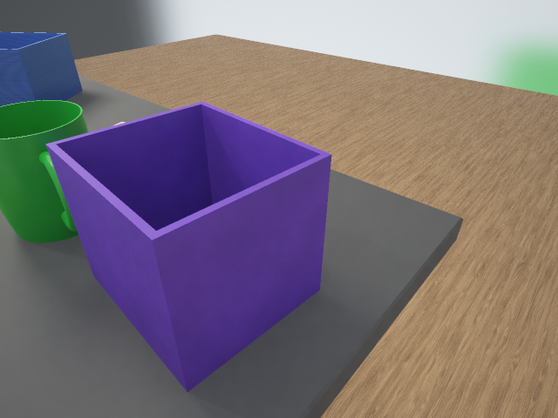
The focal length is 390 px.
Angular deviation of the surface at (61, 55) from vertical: 0 deg
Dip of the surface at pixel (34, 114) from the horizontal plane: 90 deg
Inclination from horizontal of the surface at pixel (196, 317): 90 deg
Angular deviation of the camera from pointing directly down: 56 deg
